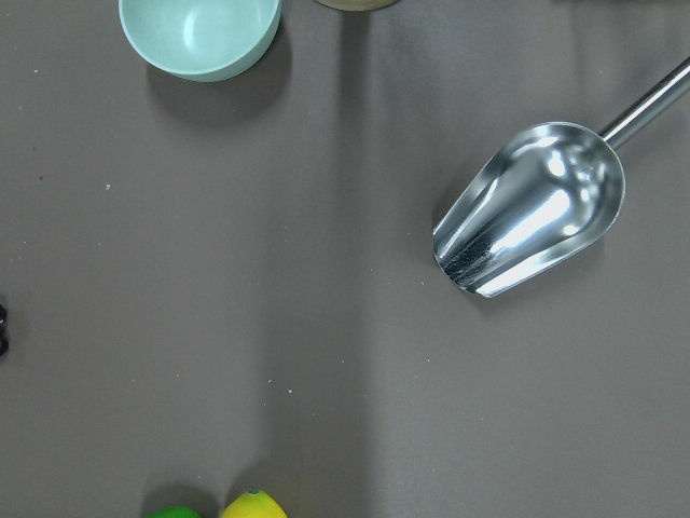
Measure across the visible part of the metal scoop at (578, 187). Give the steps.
Actual size ≈ 9.1 cm
Edge pixels: (543, 124), (603, 233)
Apparent size = sqrt((603 - 543)^2 + (233 - 124)^2) = 124 px
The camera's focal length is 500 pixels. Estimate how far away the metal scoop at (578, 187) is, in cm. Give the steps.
Depth = focal length * actual size / apparent size = 500 * 9.1 / 124 = 36.7 cm
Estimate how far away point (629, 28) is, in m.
0.407
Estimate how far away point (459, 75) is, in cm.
42.2
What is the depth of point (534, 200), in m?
0.386
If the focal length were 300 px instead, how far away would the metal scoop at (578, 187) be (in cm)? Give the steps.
Depth = focal length * actual size / apparent size = 300 * 9.1 / 124 = 22.0 cm
